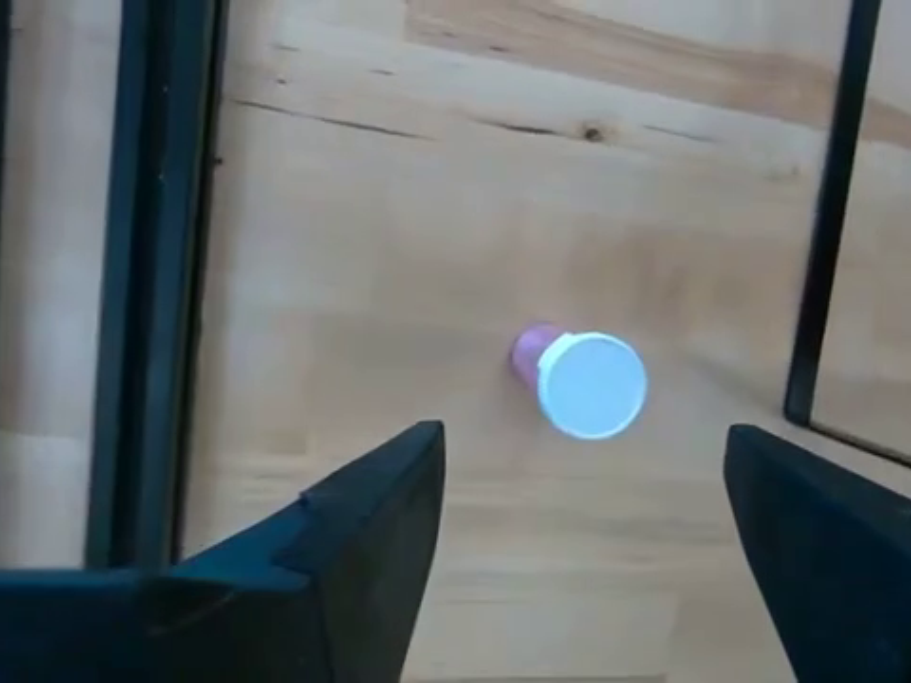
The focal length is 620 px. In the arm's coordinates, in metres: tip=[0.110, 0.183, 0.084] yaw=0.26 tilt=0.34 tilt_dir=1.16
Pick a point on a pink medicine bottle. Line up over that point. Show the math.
Pink medicine bottle: at (583, 386)
Spot straight below the gripper: (546, 410)
Gap right in the image ≈ 0.010 m
Gap up in the image ≈ 0.006 m
Image right, in the arm's axes = (cos(yaw), sin(yaw)) = (cos(0.26), sin(0.26)) = (0.966, 0.257)
Image up, in the arm's axes = (-sin(yaw), cos(yaw)) = (-0.257, 0.966)
Move = gap right × image right + gap up × image up = 0.010 × (0.966, 0.257) + 0.006 × (-0.257, 0.966) = (0.008, 0.008) m
Target = tip + move = (0.110, 0.183) + (0.008, 0.008) = (0.118, 0.191) m
Length of the move = √(0.008² + 0.008²) = 0.011 m
Already lined up (within 0.02 m)? 0.011 < 0.02, so yes
